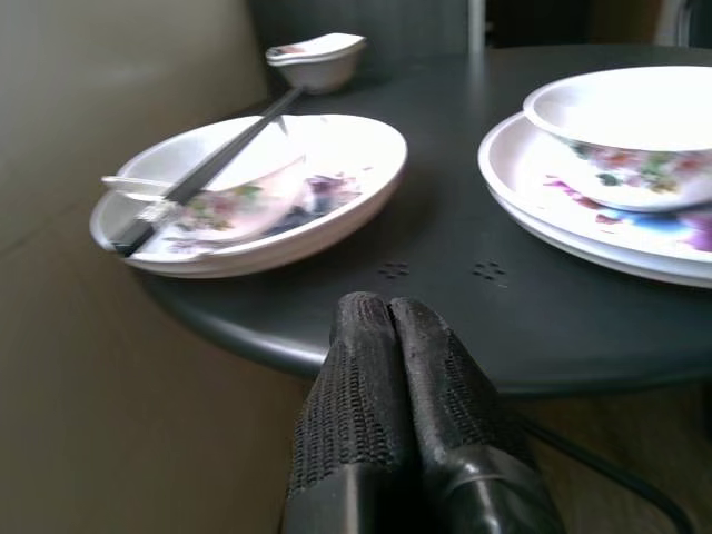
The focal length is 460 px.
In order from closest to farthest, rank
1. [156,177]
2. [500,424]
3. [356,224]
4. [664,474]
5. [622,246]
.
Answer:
[500,424] → [622,246] → [356,224] → [156,177] → [664,474]

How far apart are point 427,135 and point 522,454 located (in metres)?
0.38

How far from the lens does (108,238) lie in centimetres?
26.8

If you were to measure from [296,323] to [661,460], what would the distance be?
873mm

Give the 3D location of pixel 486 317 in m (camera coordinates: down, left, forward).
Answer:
(0.023, -0.059, 0.209)

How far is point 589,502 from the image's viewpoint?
773mm

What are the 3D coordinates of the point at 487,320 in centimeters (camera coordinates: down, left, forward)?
(2.5, -5.9, 20.7)

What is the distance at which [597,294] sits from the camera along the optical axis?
0.21 metres

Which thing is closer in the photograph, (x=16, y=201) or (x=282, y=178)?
(x=282, y=178)

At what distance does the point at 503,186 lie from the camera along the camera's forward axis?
0.23m

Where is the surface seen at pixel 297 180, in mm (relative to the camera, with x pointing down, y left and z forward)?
(-56, 40, 286)

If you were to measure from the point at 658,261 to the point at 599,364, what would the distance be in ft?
0.16

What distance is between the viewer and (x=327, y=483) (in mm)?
57

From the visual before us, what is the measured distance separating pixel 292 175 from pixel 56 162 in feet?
0.77

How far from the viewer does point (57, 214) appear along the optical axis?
370 millimetres

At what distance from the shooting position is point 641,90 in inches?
11.00

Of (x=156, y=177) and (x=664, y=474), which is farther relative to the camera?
(x=664, y=474)

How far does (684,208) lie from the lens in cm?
23.3

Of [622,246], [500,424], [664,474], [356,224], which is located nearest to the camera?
[500,424]

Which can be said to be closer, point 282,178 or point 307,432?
point 307,432

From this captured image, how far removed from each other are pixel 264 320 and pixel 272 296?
18 millimetres

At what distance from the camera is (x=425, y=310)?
0.09 metres

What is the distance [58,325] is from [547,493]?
16.29 inches
